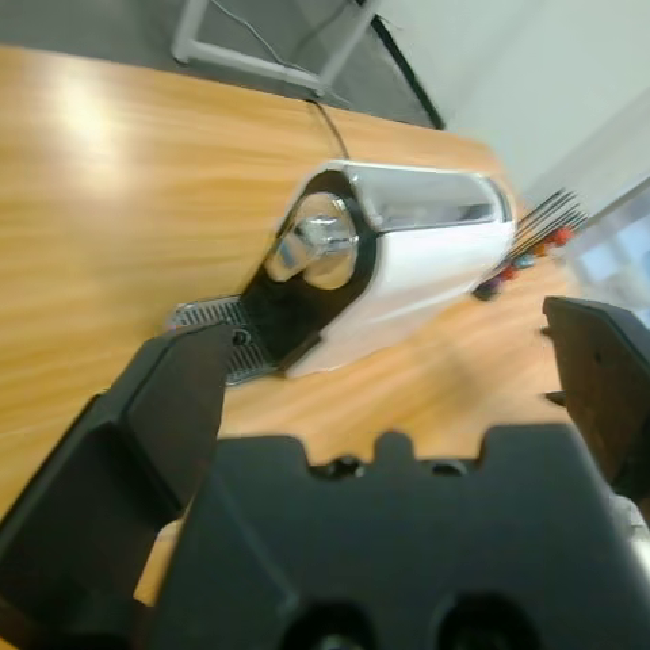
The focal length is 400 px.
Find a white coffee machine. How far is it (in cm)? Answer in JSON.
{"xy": [378, 244], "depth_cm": 25.4}
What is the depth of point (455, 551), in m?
0.044
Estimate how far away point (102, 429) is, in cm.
7.1
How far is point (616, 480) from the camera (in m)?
0.085
